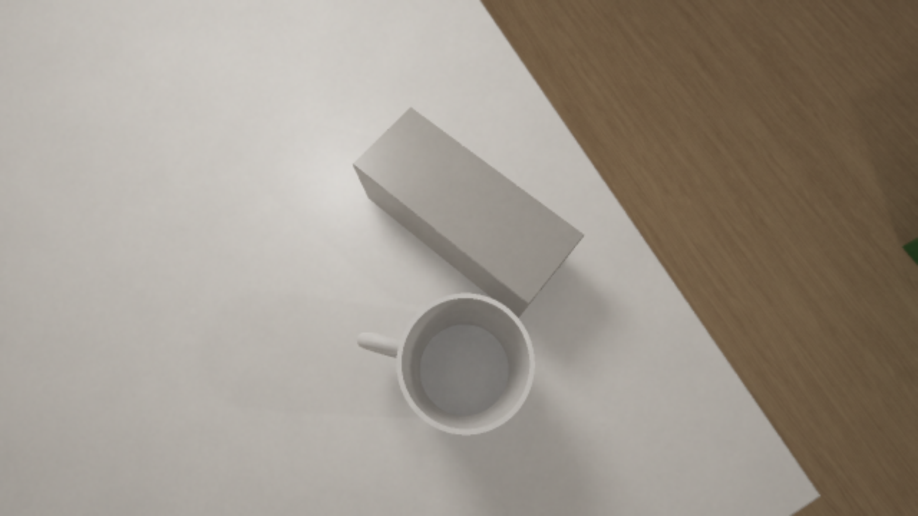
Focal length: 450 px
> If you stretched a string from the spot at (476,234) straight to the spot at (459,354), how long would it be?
10 centimeters
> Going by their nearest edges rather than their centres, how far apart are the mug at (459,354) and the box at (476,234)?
2 centimeters
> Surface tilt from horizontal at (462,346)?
0 deg
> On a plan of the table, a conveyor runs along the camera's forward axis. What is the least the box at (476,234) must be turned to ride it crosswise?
40 deg
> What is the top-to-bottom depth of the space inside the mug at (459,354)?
9 centimeters
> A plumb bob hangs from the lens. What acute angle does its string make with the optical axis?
17 deg
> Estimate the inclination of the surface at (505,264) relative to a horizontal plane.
0 deg
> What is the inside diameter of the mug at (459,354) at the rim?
7 centimeters
